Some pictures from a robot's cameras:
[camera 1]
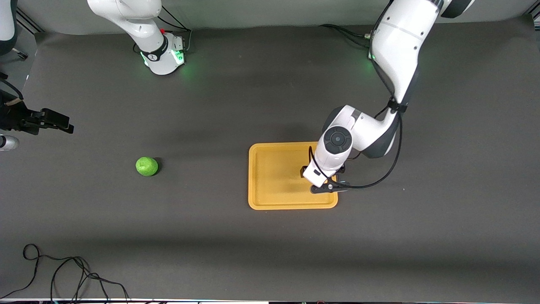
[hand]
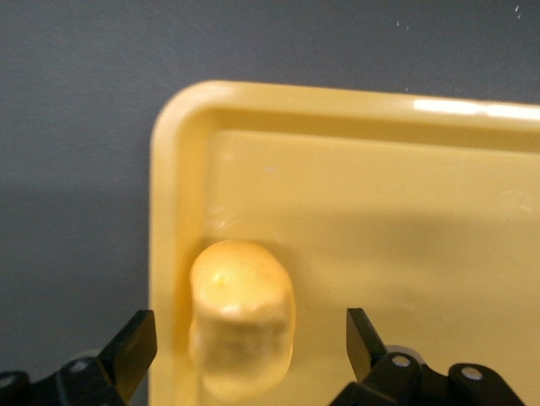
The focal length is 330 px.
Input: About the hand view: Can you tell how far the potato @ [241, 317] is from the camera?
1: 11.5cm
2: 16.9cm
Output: 2
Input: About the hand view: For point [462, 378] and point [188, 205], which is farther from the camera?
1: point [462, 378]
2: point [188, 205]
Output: 2
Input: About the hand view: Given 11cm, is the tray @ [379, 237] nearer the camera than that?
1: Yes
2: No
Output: 2
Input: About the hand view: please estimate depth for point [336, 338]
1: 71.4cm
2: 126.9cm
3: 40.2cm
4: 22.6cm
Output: 4
